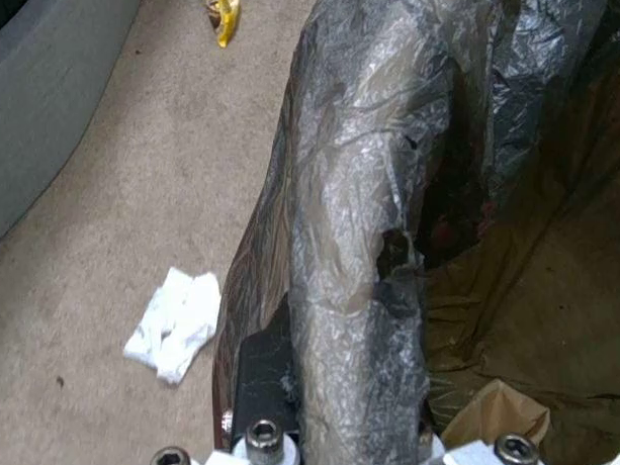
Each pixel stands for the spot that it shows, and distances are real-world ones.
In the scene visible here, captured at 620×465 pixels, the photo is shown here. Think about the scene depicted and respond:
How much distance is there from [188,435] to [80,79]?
54.1cm

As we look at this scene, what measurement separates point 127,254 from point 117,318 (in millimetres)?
91

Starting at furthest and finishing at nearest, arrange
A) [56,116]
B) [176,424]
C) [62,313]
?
[56,116] → [62,313] → [176,424]

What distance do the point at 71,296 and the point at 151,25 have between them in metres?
0.570

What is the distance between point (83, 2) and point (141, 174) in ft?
0.830

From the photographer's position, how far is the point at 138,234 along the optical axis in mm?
731

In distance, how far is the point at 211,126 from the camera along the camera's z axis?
34.41 inches

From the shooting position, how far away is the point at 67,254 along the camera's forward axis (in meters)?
0.710

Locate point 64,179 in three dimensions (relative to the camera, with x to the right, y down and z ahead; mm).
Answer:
(-407, -66, 799)

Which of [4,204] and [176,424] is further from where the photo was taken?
[4,204]

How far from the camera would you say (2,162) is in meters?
0.700

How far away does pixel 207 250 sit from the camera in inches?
27.98

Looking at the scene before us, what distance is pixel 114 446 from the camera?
54.0 cm

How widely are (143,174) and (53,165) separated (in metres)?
0.149

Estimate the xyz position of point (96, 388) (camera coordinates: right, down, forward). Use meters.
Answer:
(-0.263, 0.144, 0.584)

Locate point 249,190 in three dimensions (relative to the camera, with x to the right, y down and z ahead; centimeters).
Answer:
(-9.6, -4.8, 77.3)

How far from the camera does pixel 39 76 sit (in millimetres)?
742

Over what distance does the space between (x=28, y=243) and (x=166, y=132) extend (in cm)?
26.6

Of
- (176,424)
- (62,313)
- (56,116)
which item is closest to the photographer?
(176,424)

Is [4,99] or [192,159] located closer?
[4,99]

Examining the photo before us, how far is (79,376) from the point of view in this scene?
0.595 m

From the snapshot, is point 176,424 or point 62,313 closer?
point 176,424

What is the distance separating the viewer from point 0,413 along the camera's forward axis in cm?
56.6
